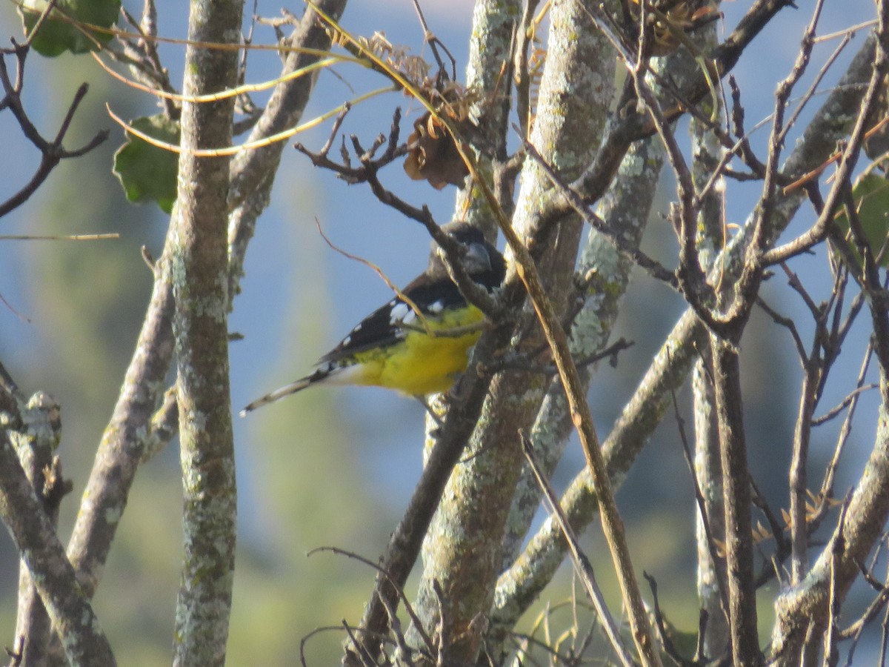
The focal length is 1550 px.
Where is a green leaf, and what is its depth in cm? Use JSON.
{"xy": [150, 163], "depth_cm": 81.1}
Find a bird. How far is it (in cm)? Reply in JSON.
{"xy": [405, 332], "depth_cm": 105.8}
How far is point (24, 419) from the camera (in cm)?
77.7
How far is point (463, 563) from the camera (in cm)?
76.8
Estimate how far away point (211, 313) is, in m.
0.77
